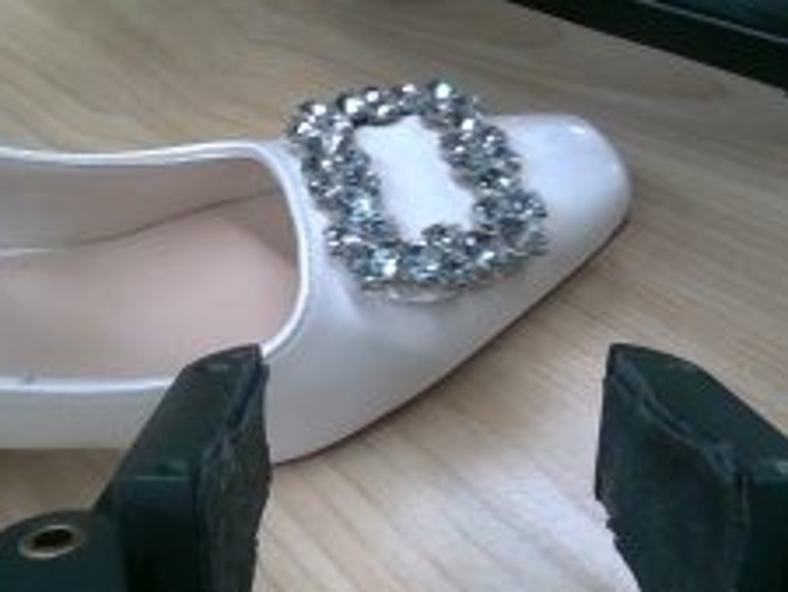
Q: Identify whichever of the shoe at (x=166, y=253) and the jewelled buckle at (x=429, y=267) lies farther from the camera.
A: shoe
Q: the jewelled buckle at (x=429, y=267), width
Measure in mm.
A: 38
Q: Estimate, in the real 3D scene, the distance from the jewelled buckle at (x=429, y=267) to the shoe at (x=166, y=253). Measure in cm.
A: 8.6
